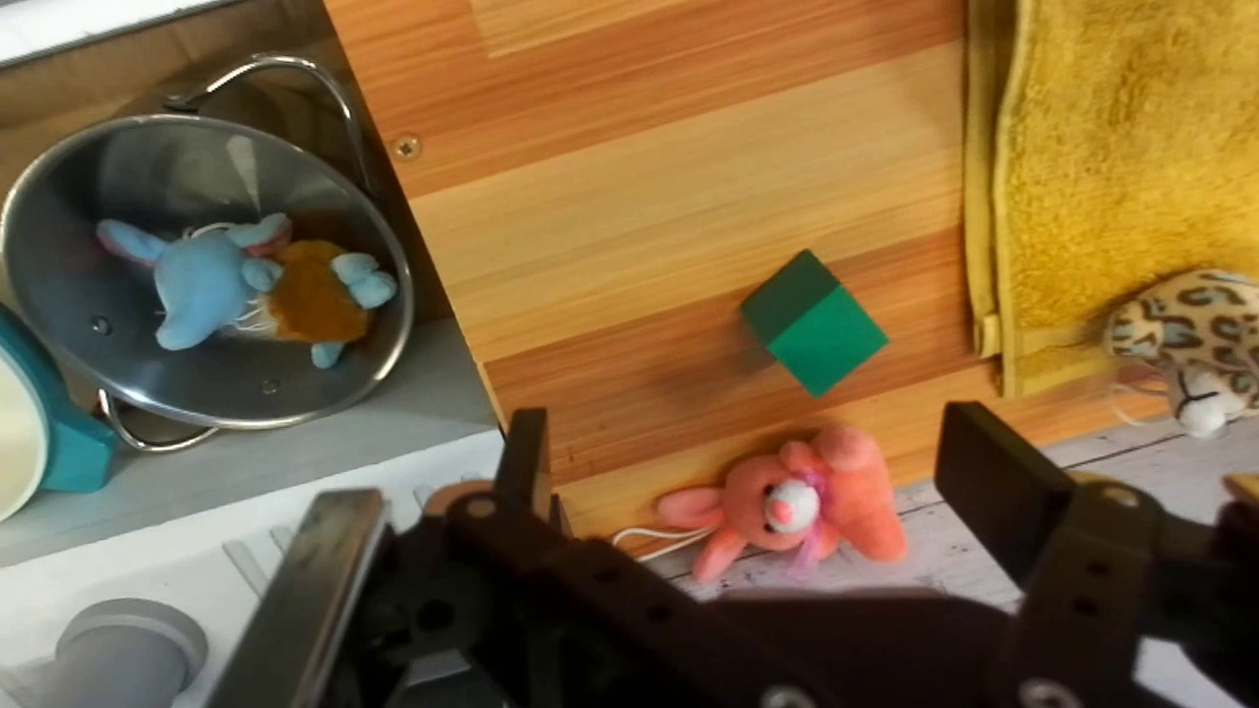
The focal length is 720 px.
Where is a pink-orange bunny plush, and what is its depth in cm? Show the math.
Position in the image: (865, 501)
Edges: (695, 564), (890, 480)
Apparent size = sqrt((890 - 695)**2 + (564 - 480)**2) = 212 px
Actual size ~ 8.3 cm
Depth = focal length * actual size / apparent size = 720 * 8.3 / 212 = 28.2 cm
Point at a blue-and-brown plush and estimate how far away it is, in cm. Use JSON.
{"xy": [201, 279], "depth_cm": 28.1}
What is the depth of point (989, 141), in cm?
22.2
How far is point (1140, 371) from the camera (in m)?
0.273
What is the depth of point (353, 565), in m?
0.097
